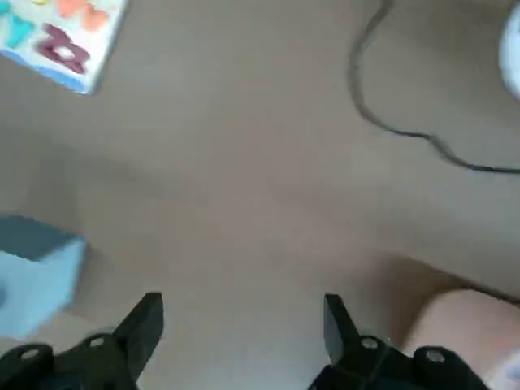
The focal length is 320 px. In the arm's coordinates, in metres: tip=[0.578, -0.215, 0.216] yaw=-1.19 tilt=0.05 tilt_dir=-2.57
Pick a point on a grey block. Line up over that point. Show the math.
Grey block: at (32, 272)
Where the gripper would land: (255, 210)
Gap right in the picture ≈ -0.222 m
Gap up in the picture ≈ -0.046 m
Picture right, in the arm's axes = (cos(yaw), sin(yaw)) = (cos(-1.19), sin(-1.19)) = (0.372, -0.928)
Picture up, in the arm's axes = (-sin(yaw), cos(yaw)) = (0.928, 0.372)
Move = gap right × picture right + gap up × picture up = -0.222 × (0.372, -0.928) + (-0.046) × (0.928, 0.372) = (-0.125, 0.189) m
Goal = tip + move = (0.578, -0.215) + (-0.125, 0.189) = (0.453, -0.026) m
Distance to move = √((-0.125)² + 0.189²) = 0.227 m
Lined up to begin with (within 0.02 m)? 0.227 ≥ 0.02, so no
